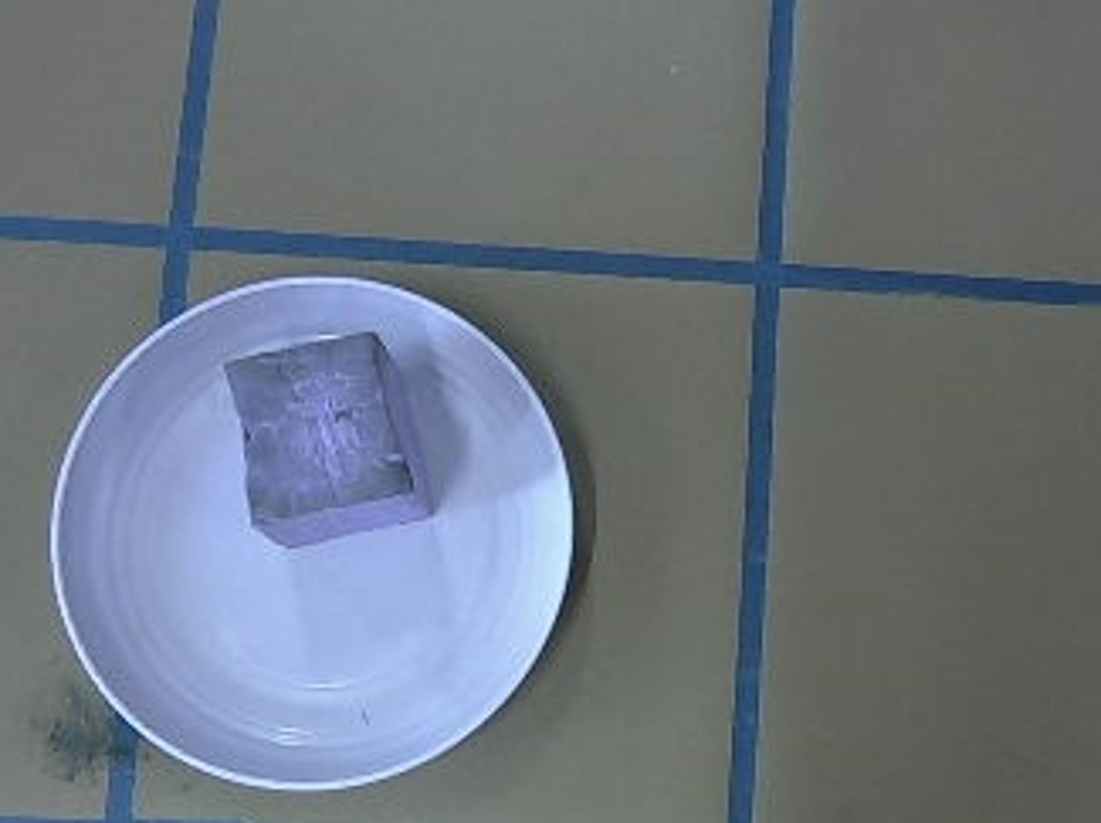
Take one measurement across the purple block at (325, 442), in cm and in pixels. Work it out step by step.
Actual span ≈ 7.3 cm
Opposite edges: (304, 342), (346, 534)
Span in the image = √((346 - 304)² + (534 - 342)²) = 197 px
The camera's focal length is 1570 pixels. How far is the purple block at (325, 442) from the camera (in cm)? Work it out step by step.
Distance = focal length · actual span / span in the image = 1570 · 7.3 / 197 = 58.2 cm
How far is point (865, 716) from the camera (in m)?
0.62
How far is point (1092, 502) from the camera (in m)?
0.63
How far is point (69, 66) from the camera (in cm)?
65.1
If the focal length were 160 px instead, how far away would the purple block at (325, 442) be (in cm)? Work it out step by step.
Distance = focal length · actual span / span in the image = 160 · 7.3 / 197 = 5.9 cm
